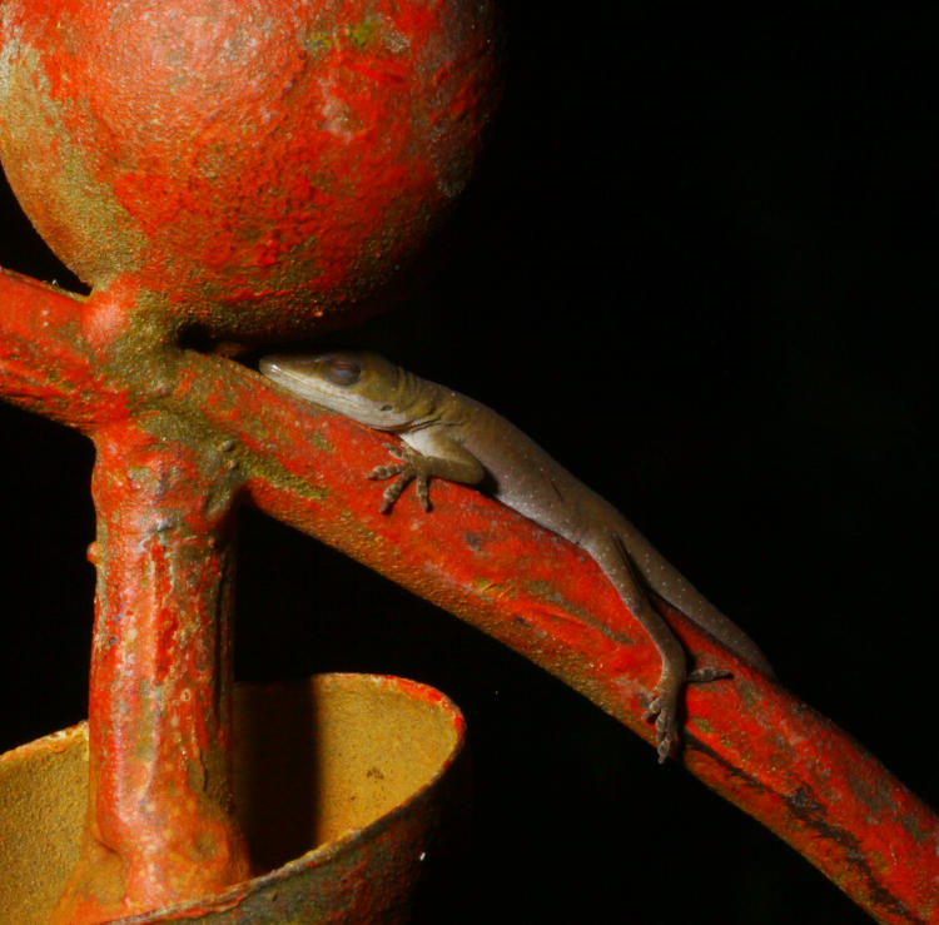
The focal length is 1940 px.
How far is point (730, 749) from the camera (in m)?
0.16
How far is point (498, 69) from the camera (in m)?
0.14
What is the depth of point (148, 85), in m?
0.13
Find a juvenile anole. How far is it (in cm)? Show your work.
Pixel: (518, 487)
Endpoints: (271, 356), (770, 675)
Size in the image = sqrt((770 - 271)^2 + (675 - 356)^2) = 592 px
Actual size ≈ 5.5 cm
Distance from the camera = focal length * actual size / size in the image = 1940 * 5.5 / 592 = 18.0 cm
